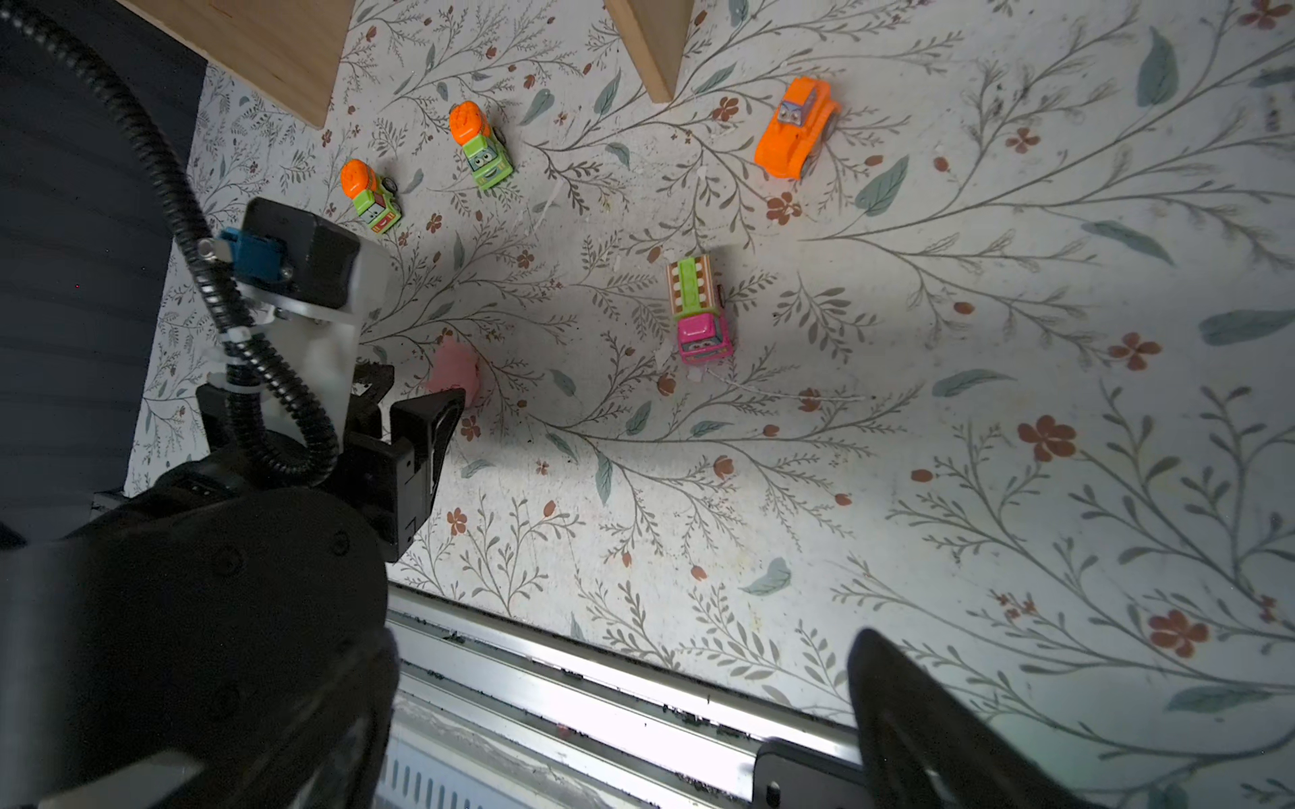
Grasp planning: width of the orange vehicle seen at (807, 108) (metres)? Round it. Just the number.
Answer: 0.03
